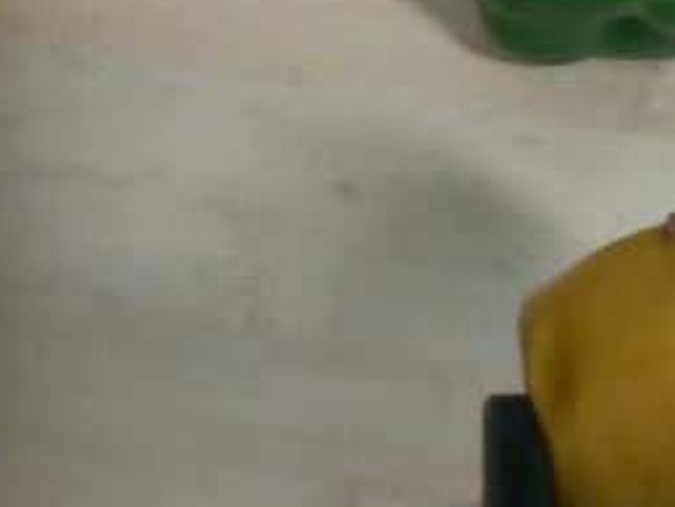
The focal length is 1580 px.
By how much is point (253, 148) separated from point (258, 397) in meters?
0.05

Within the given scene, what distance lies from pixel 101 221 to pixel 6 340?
0.03 meters

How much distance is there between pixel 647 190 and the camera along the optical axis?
302 mm

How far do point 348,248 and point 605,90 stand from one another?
0.194 ft

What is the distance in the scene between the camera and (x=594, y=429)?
17.4cm

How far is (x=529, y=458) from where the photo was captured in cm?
17.3

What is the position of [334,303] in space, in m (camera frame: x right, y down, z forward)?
(-0.001, 0.009, 0.295)

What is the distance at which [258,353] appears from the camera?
11.50 inches

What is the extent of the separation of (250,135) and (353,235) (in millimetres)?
27

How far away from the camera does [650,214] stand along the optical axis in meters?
0.30

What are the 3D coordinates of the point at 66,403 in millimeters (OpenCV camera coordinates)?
(-48, 27, 289)

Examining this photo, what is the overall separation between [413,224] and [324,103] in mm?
28

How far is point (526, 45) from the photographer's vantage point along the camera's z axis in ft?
0.94

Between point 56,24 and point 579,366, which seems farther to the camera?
point 56,24

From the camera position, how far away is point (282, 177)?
29.8 centimetres

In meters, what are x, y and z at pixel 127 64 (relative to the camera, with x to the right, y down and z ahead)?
(-0.039, -0.035, 0.300)

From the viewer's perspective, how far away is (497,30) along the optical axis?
0.937 ft

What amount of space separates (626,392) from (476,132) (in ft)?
0.44

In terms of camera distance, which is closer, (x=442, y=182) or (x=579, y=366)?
(x=579, y=366)

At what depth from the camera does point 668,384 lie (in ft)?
0.56
